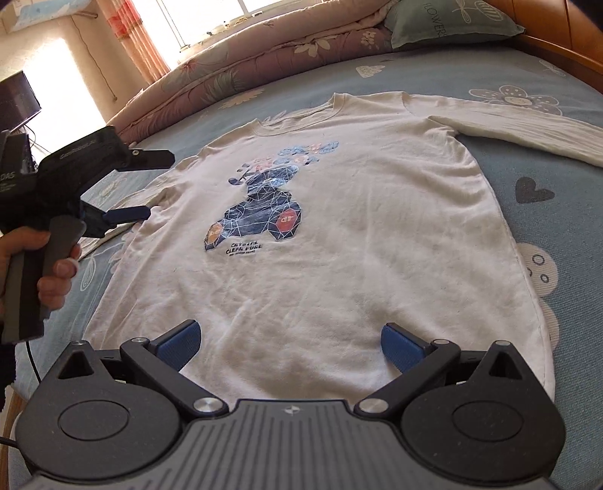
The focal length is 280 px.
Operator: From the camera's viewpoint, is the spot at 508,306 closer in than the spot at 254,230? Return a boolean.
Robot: true
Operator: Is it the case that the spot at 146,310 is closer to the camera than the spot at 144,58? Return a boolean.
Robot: true
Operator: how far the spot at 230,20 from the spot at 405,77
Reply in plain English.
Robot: The segment joining the spot at 230,20 and the spot at 405,77 has a length of 235.4 centimetres.
